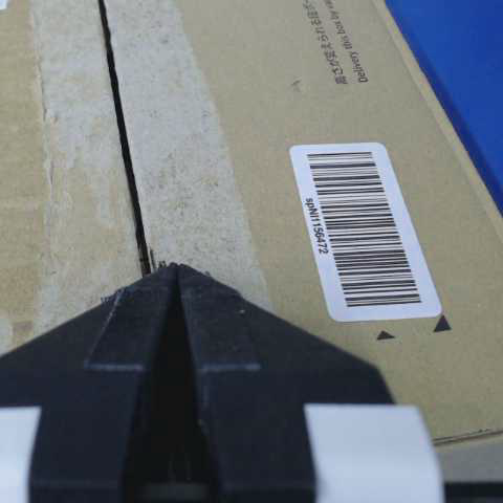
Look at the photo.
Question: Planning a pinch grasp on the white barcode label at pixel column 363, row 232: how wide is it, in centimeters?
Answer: 2.6 centimetres

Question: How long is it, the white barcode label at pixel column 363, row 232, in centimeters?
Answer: 4.9 centimetres

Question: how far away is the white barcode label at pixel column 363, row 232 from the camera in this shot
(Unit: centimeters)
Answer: 16.9 centimetres

